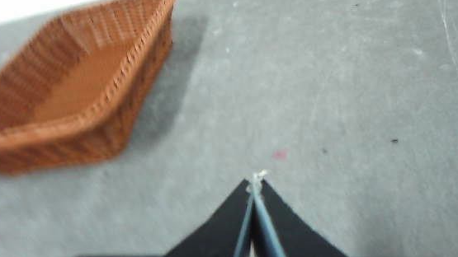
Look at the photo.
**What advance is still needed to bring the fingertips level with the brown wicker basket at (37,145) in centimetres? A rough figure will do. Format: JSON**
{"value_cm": 16}

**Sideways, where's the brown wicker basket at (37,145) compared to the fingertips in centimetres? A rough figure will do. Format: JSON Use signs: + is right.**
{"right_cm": -18}

